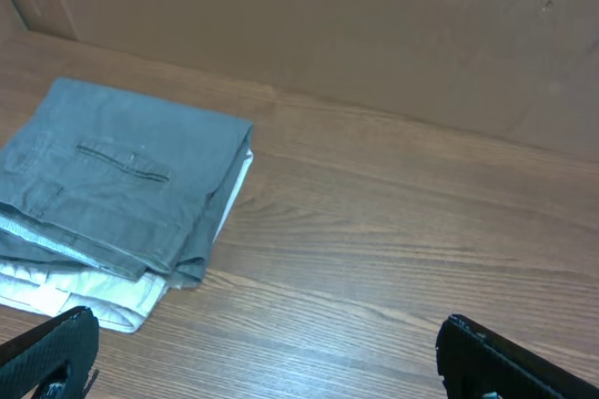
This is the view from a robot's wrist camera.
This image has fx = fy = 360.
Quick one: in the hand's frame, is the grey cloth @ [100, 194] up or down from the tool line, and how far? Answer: Down by 106 millimetres.
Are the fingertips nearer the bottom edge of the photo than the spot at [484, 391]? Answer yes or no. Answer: No.
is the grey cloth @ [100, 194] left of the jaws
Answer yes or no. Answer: Yes.
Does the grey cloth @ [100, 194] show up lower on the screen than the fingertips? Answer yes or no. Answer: No.
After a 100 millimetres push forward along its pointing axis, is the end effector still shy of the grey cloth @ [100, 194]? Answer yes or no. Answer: Yes.
